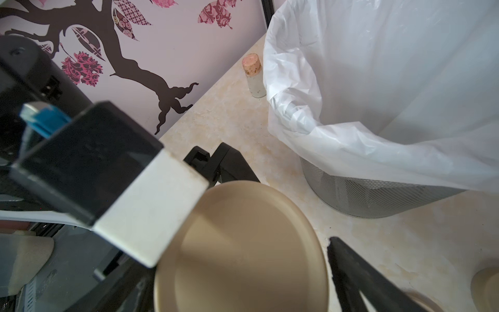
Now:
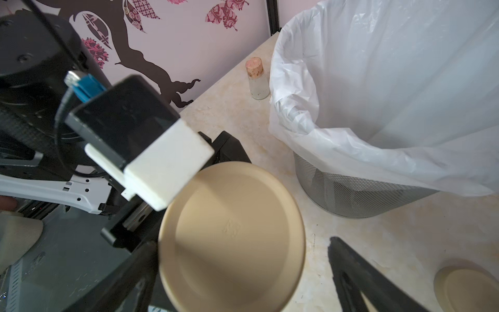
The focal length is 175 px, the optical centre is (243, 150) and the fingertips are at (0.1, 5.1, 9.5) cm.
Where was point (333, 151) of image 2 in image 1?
[341, 152]
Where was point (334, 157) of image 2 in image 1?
[343, 159]
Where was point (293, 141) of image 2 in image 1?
[294, 142]
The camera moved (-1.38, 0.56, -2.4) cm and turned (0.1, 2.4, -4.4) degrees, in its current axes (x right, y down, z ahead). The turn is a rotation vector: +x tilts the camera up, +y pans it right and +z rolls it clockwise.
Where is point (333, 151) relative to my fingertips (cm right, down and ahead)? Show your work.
Same point in image 1: (341, 152)
Lens distortion: small
With the camera's turn undone = (341, 152) rotated by (-0.1, -2.4, 4.4) degrees = (331, 159)
Parallax in y = 159 - 151 = 8 px, too small to triangulate
Depth by eye ≈ 15.1 cm
Right of the camera = (x - centre x) * depth / focal length = (333 - 243) * 15.1 / 175 = 7.8 cm
Down from the camera = (y - centre y) * depth / focal length = (151 - 150) * 15.1 / 175 = 0.1 cm
Offset = (right, down, depth) - fingertips = (7.8, 0.1, 15.1) - (0.1, 5.1, 9.5) = (7.7, -5.0, 5.6) cm
Between the fingers? no
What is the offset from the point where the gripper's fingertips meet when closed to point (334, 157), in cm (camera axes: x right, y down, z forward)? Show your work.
Same point in image 1: (343, 159)
Lens distortion: small
With the camera's turn undone = (343, 159) rotated by (-0.1, -2.4, 4.4) degrees = (333, 166)
Parallax in y = 166 - 157 = 9 px, too small to triangulate
Depth by eye ≈ 15.6 cm
Right of the camera = (x - centre x) * depth / focal length = (334 - 243) * 15.6 / 175 = 8.1 cm
Down from the camera = (y - centre y) * depth / focal length = (157 - 150) * 15.6 / 175 = 0.6 cm
Offset = (right, down, depth) - fingertips = (8.1, 0.6, 15.6) - (0.1, 5.1, 9.5) = (8.0, -4.5, 6.1) cm
Between the fingers? no
